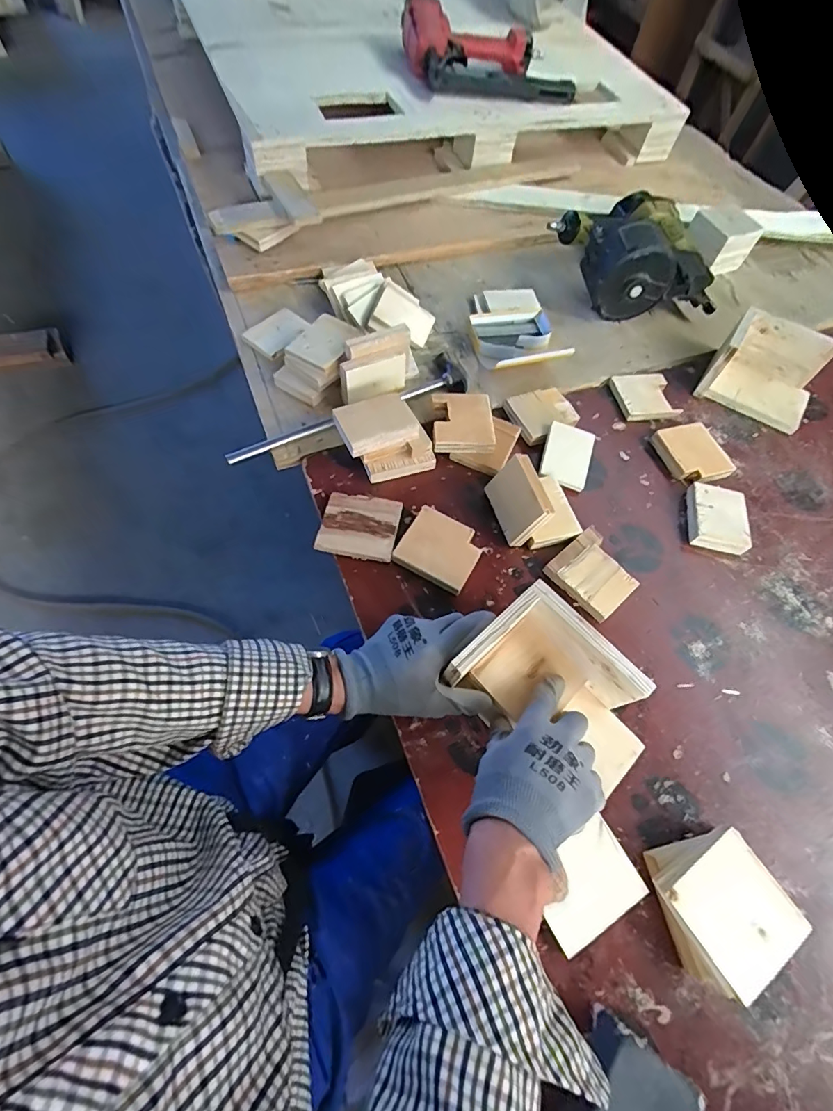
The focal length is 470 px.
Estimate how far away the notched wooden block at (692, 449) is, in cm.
67.5
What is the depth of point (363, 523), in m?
0.566
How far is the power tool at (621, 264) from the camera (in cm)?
81.0
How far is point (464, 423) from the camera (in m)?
0.629
